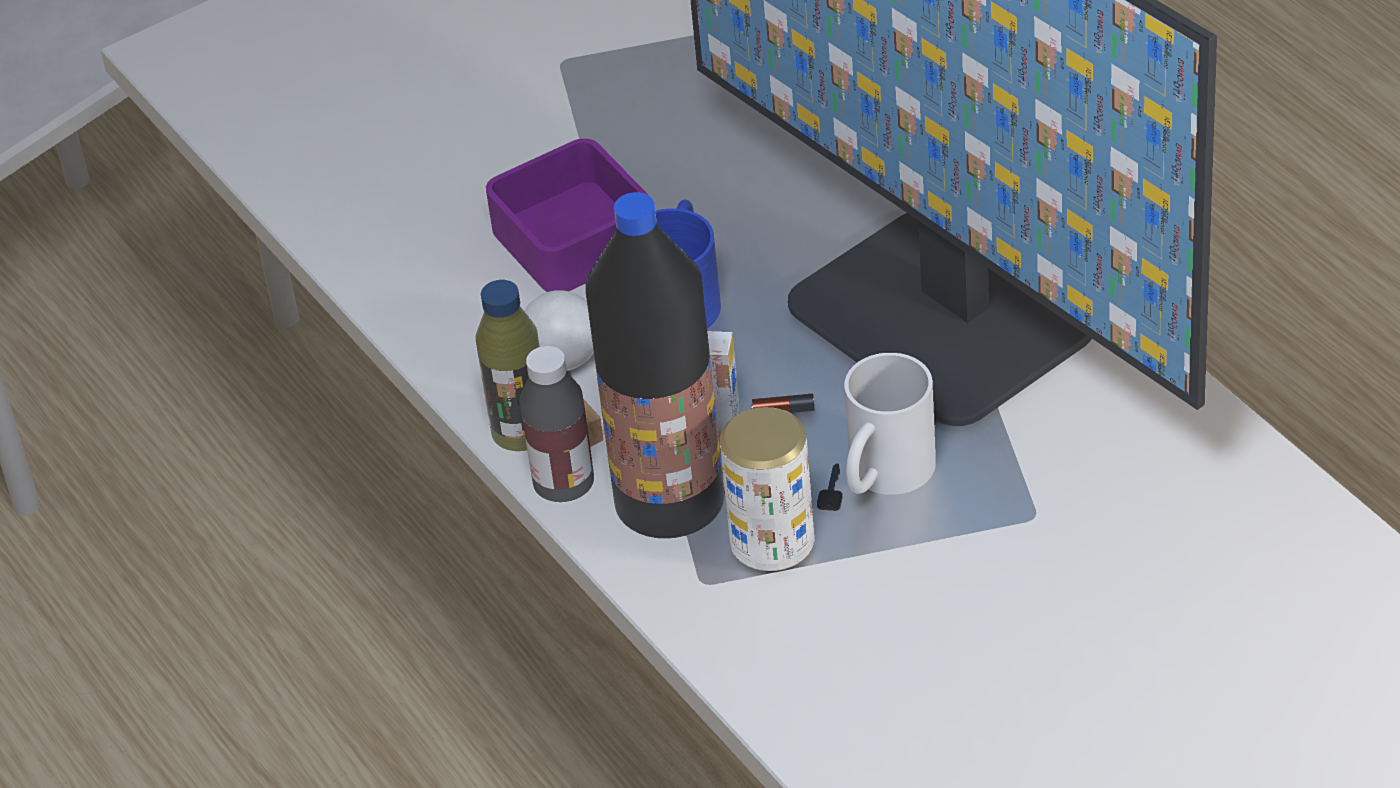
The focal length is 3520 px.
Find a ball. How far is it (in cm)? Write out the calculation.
Pixel: (563, 325)
Edges: (549, 292), (581, 364)
Apparent size = sqrt((581 - 549)^2 + (364 - 292)^2) = 79 px
Actual size: about 6.5 cm
Depth = focal length * actual size / apparent size = 3520 * 6.5 / 79 = 289.6 cm
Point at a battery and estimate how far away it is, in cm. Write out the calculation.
Pixel: (787, 403)
Edges: (751, 407), (813, 402)
Apparent size = sqrt((813 - 751)^2 + (407 - 402)^2) = 62 px
Actual size: about 5.0 cm
Depth = focal length * actual size / apparent size = 3520 * 5.0 / 62 = 283.9 cm
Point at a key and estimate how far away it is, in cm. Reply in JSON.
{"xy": [831, 494], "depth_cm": 278.3}
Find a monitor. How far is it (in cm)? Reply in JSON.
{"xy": [997, 178], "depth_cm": 273.1}
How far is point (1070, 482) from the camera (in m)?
2.778
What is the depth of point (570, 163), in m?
3.051
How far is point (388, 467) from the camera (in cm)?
383.0
